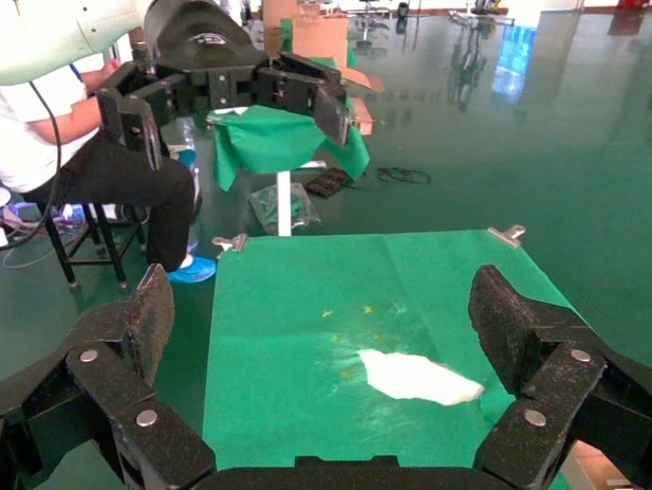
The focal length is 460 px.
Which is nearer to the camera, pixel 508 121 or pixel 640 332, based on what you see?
pixel 640 332

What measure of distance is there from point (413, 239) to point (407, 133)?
2215mm

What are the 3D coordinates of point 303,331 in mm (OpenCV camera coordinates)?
(-35, 132, 700)

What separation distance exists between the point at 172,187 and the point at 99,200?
238 millimetres

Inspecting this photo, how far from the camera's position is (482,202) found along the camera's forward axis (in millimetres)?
2333

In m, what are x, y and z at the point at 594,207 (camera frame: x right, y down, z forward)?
(1.300, -0.180, 2.341)

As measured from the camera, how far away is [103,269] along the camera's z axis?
1832 millimetres

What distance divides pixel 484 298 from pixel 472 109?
3552mm

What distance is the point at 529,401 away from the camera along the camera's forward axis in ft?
0.286

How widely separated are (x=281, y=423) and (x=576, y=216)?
6.967ft

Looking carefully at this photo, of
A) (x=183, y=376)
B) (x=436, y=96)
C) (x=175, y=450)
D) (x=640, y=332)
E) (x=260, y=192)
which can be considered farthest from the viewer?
(x=436, y=96)

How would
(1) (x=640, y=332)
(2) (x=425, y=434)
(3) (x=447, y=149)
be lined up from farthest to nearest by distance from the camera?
(3) (x=447, y=149) > (1) (x=640, y=332) > (2) (x=425, y=434)

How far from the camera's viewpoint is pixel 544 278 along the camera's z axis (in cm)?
84.7

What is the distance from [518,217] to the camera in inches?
88.08

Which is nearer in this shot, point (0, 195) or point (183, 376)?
point (183, 376)

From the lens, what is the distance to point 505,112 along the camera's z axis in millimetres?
3395

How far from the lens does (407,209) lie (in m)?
2.242

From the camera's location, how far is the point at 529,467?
73 millimetres

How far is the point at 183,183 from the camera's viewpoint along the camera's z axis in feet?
5.026

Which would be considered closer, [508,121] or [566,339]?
[566,339]

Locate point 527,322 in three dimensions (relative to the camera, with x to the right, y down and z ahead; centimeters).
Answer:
(4.9, 1.9, 11.7)

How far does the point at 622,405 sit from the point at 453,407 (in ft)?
1.802

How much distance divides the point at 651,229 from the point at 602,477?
6.791 ft
